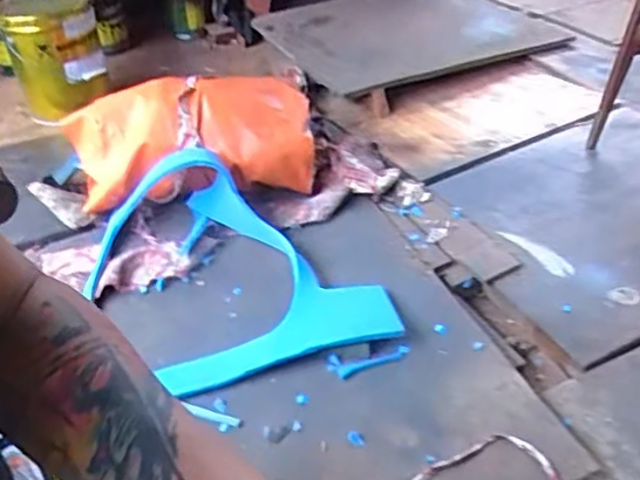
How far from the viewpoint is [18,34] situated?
2.08m

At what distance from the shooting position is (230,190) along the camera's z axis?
148.5cm

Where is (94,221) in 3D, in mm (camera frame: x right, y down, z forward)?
(-551, -44, 1602)

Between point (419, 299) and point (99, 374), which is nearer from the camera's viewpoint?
point (99, 374)

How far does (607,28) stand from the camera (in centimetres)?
237.0

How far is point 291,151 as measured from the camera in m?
1.53

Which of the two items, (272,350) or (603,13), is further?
(603,13)

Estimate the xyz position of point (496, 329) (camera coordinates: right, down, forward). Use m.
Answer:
(0.343, 0.174, 1.276)

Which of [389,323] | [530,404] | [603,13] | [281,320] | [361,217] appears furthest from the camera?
[603,13]

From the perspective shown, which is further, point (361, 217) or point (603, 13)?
point (603, 13)

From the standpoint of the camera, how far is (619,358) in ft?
3.86

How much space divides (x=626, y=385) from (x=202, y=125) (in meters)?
1.04

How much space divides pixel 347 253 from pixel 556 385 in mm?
527

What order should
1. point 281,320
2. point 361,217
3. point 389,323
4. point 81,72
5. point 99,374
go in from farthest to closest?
point 81,72, point 361,217, point 281,320, point 389,323, point 99,374

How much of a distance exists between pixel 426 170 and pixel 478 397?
0.75m

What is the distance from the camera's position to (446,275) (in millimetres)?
1371

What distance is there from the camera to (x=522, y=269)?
4.448 feet

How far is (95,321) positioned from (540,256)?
1.18 metres

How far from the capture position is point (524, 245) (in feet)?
4.67

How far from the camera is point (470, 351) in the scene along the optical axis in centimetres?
117.0

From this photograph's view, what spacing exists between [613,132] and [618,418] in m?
0.88

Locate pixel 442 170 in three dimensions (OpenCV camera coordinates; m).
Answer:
(0.309, -0.176, 1.657)

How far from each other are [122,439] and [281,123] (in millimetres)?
1295
